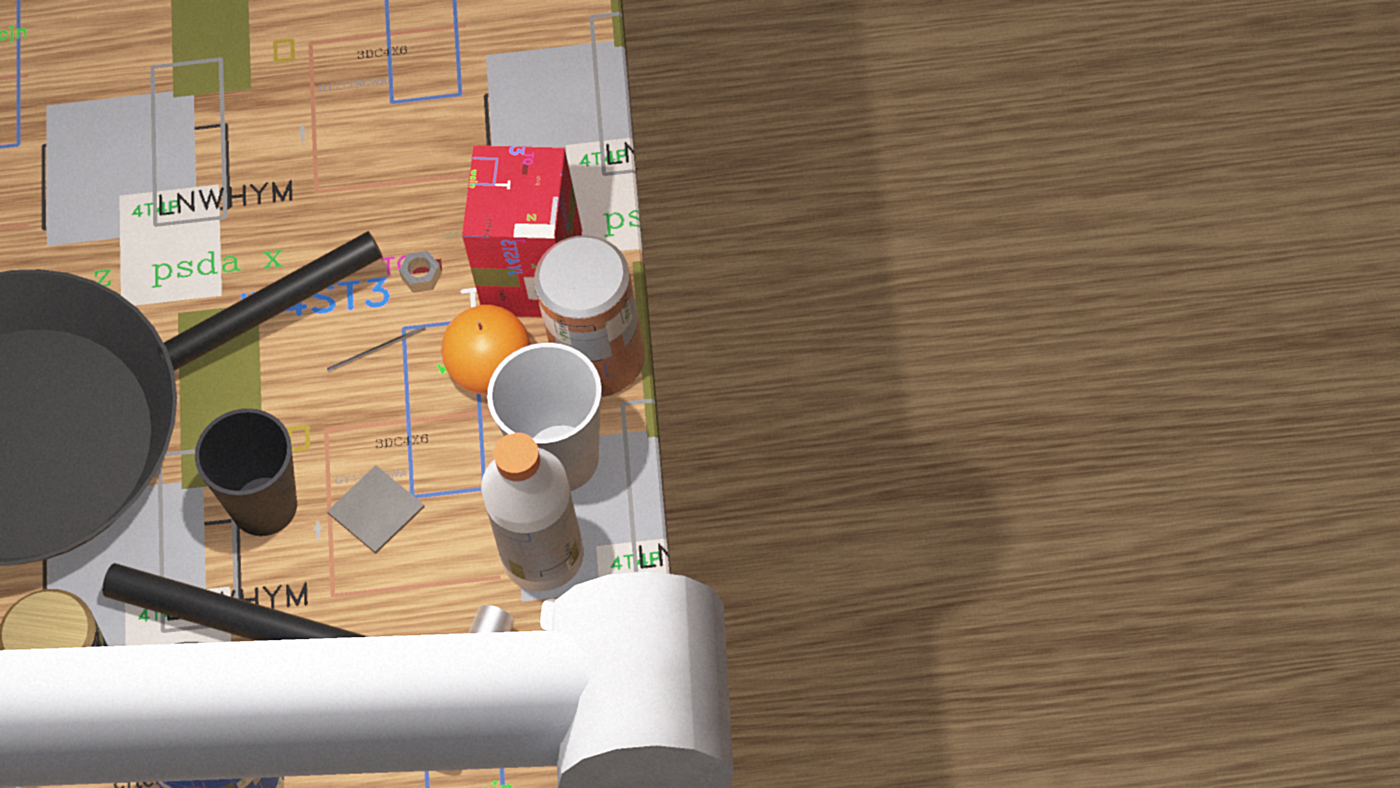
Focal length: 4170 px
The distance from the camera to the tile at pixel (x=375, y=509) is 9.7 feet.
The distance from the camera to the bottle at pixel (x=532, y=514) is 9.2 feet.
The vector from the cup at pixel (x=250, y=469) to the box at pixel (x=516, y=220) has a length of 0.9 feet.
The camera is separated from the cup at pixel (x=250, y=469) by 9.7 feet.
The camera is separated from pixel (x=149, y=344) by 9.8 feet.
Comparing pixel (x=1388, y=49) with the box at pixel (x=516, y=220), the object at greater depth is pixel (x=1388, y=49).
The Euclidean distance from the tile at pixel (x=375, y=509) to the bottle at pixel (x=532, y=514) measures 0.6 feet.
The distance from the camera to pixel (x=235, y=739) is 8.0 feet.
